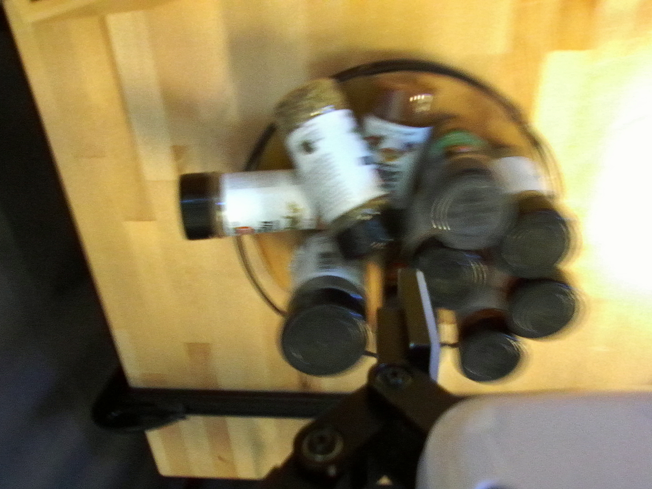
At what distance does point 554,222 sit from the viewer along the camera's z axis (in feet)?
0.812

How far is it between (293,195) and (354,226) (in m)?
0.059

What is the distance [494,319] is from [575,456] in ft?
0.788

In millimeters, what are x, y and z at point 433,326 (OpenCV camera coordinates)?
(27, 21, 117)

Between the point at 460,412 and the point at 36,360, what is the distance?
64.6cm

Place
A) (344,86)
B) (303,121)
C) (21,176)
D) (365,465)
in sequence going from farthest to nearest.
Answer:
(21,176), (344,86), (303,121), (365,465)

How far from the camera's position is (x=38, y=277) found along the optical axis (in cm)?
59.9

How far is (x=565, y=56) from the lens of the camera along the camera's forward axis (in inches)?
12.72

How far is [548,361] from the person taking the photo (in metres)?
0.456

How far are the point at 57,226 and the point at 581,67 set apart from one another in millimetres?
608

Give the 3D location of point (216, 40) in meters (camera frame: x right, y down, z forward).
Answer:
(-0.077, -0.146, 0.349)

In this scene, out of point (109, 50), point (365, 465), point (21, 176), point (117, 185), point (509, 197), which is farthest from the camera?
point (21, 176)

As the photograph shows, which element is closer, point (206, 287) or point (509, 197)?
point (509, 197)

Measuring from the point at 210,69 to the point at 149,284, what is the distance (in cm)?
21.4

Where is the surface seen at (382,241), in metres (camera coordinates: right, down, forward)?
(0.033, -0.002, 0.274)

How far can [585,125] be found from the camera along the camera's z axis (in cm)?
34.4

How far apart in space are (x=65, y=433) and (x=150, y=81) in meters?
0.501

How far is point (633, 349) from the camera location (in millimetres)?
437

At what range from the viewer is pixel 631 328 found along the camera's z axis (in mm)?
426

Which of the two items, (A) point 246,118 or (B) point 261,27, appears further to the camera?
(A) point 246,118

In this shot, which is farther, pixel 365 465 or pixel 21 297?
pixel 21 297

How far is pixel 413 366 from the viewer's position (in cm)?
10.7

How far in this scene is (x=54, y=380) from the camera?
2.043 feet
